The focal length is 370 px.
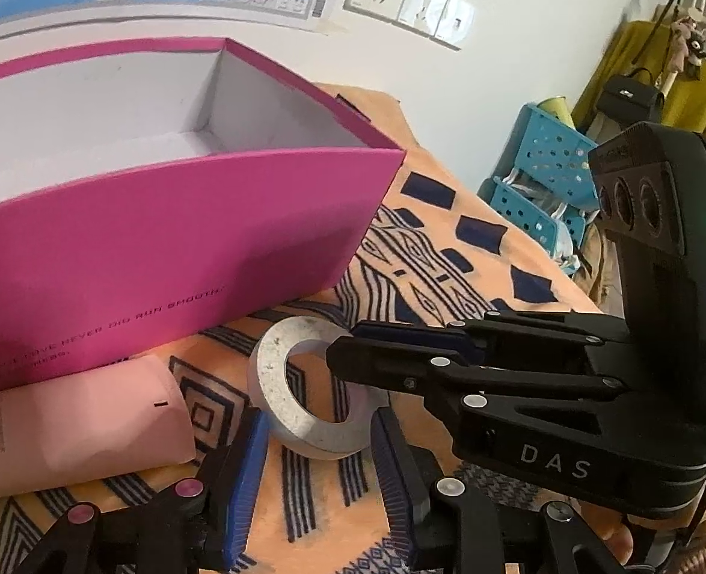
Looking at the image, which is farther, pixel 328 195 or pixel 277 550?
pixel 328 195

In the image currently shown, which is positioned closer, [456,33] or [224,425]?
[224,425]

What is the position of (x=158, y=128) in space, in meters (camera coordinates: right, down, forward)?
(-0.183, -0.159, 0.301)

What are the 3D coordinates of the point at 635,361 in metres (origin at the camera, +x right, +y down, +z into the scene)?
(0.109, 0.025, 0.109)

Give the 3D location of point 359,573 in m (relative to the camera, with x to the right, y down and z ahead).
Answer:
(0.006, 0.121, 0.124)

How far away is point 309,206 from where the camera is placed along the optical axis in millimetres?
170

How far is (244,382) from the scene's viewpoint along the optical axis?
0.572ft

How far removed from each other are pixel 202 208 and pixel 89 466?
11.3cm

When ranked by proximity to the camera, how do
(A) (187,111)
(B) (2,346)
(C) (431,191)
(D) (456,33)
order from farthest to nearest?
(D) (456,33) > (C) (431,191) > (A) (187,111) > (B) (2,346)

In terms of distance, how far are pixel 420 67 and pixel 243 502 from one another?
593 mm

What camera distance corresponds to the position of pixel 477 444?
9.3cm

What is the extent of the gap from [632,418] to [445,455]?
11.8cm

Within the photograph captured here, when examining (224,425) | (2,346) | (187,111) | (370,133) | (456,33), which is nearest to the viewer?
(2,346)

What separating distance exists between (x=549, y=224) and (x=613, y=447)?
2.725 feet

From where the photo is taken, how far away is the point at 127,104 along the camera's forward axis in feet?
0.85

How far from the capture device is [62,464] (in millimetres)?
98

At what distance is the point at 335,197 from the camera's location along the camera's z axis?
0.18 metres

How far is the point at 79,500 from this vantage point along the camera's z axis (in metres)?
0.10

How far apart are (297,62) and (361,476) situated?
1.422ft

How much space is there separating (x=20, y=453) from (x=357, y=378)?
0.465ft

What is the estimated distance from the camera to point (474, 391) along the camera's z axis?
0.11 metres

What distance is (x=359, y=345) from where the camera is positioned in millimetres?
137

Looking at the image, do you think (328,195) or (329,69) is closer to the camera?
(328,195)
